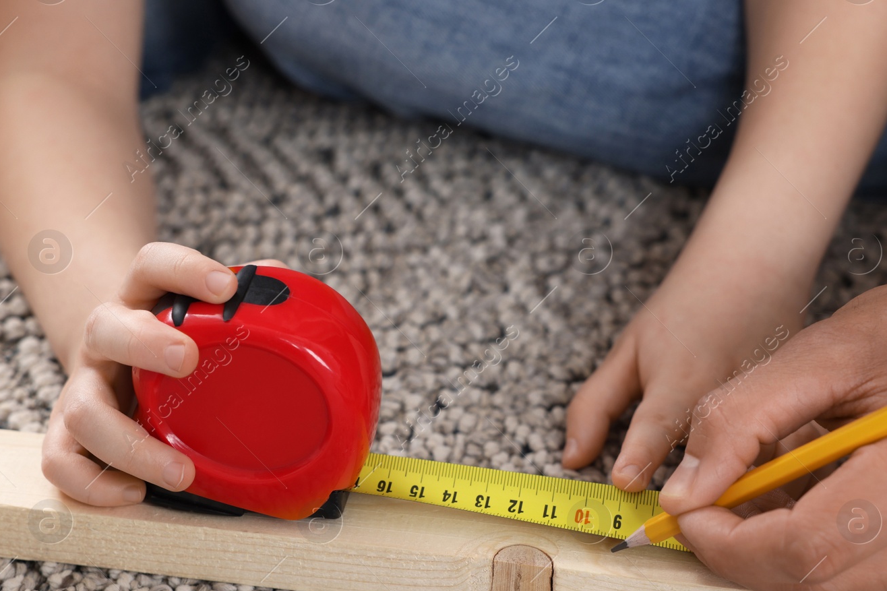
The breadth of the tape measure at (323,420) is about 2 inches.
